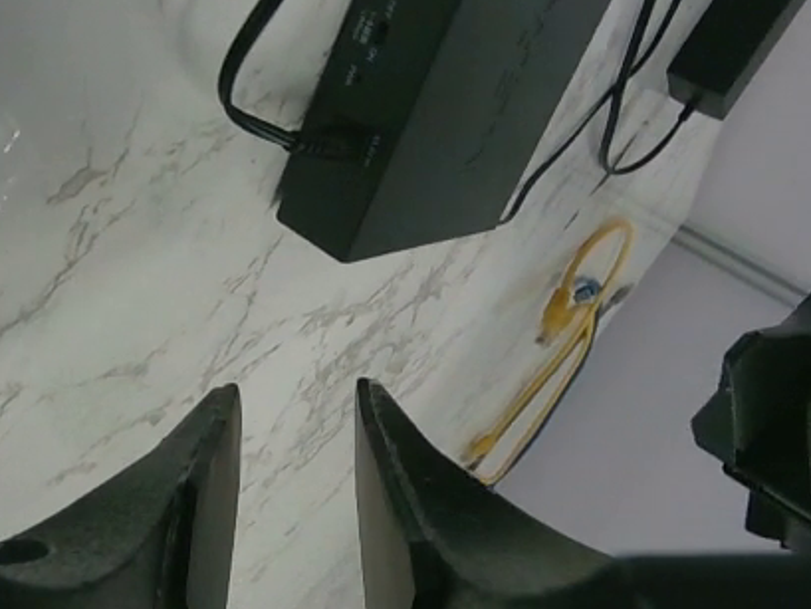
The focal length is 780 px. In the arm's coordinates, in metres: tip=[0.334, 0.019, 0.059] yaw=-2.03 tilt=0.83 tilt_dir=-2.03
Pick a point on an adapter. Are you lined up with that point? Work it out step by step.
Adapter: pixel (754, 6)
Spot straight below the gripper: (111, 255)
Offset right in the picture ≈ 0.419 m
Offset up in the picture ≈ -0.107 m (as if seen from straight overhead; perspective puts the point's pixel above the landing spot)
Picture right, in the arm's axes = (cos(yaw), sin(yaw)) = (cos(-2.03), sin(-2.03)) = (-0.443, -0.896)
Picture up, in the arm's axes = (-sin(yaw), cos(yaw)) = (0.896, -0.443)
Move = offset right × picture right + offset up × picture up = 0.419 × (-0.443, -0.896) + (-0.107) × (0.896, -0.443) = (-0.281, -0.328) m
New position = tip + move = (0.334, 0.019) + (-0.281, -0.328) = (0.053, -0.309) m
Distance to move = √((-0.281)² + (-0.328)²) = 0.432 m
Lined up (within 0.02 m)? 0.432 ≥ 0.02, so no
